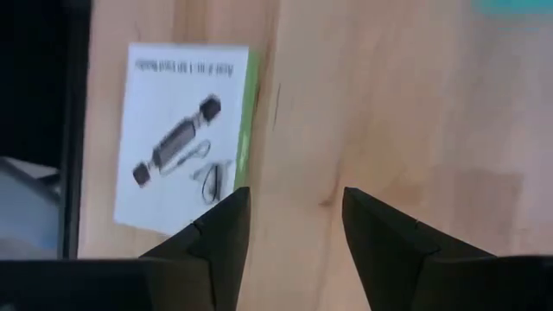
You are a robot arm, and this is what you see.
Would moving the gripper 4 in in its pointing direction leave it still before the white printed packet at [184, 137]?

no

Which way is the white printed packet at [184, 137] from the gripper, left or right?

left

